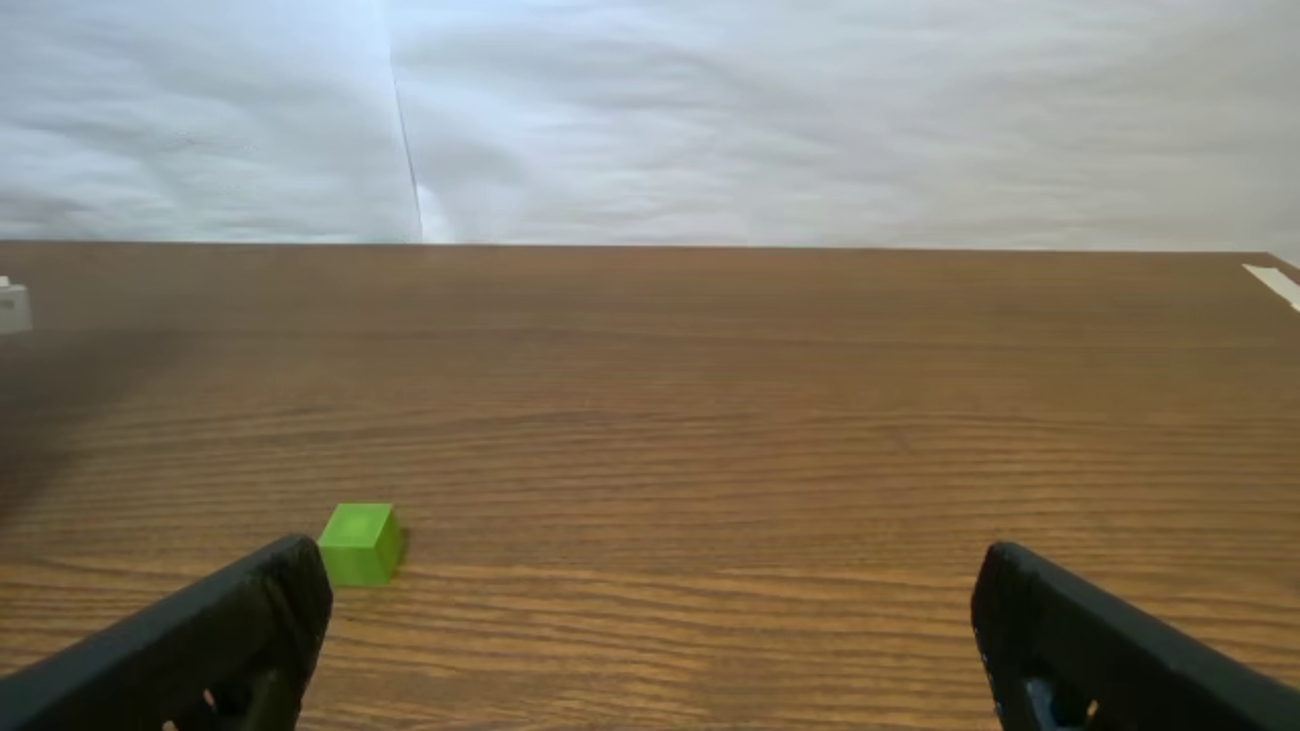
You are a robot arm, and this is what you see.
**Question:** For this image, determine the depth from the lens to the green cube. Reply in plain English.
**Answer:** The depth of the green cube is 11.3in.

